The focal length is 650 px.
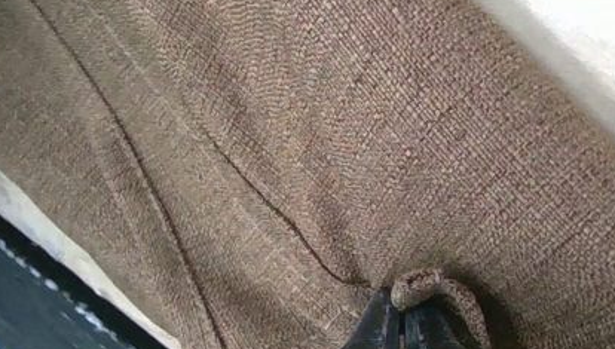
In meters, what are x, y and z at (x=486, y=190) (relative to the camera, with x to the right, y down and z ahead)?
(0.035, 0.003, 0.123)

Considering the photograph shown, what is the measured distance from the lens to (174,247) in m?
0.188

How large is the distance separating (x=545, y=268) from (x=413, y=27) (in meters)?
0.053

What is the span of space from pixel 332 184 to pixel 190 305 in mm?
66

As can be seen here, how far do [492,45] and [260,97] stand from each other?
0.194 feet

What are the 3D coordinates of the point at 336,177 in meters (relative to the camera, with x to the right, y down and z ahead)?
(0.007, 0.001, 0.146)

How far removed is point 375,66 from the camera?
0.132 meters

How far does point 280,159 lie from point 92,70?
2.62 inches

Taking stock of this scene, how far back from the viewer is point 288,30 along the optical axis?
144mm

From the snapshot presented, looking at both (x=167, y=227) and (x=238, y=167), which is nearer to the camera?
(x=238, y=167)

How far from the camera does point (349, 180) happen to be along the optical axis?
144 mm

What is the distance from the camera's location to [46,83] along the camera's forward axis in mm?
206

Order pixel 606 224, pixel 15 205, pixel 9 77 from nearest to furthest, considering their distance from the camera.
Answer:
pixel 606 224 < pixel 9 77 < pixel 15 205

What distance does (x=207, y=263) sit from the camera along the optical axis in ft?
0.601

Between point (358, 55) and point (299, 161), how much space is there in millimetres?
31

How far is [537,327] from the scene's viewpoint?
12.4cm

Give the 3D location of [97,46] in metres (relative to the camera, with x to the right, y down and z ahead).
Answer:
(-0.055, -0.034, 0.188)

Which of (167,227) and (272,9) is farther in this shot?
(167,227)

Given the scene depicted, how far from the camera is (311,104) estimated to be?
14.6 centimetres

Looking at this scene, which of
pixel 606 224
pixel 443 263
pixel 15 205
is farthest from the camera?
pixel 15 205

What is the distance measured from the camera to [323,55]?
0.139 meters

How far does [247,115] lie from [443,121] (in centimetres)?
5.4

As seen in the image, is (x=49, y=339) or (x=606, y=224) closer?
(x=606, y=224)
